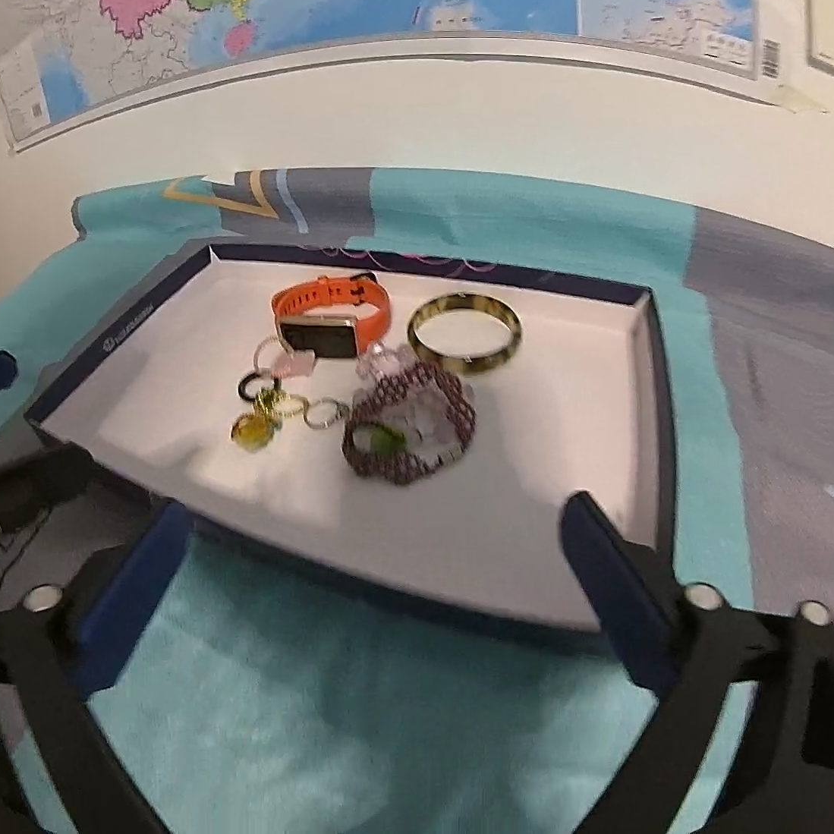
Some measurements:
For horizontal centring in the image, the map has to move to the right.
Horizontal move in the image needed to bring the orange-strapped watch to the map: left.
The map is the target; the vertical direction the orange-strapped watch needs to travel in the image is up.
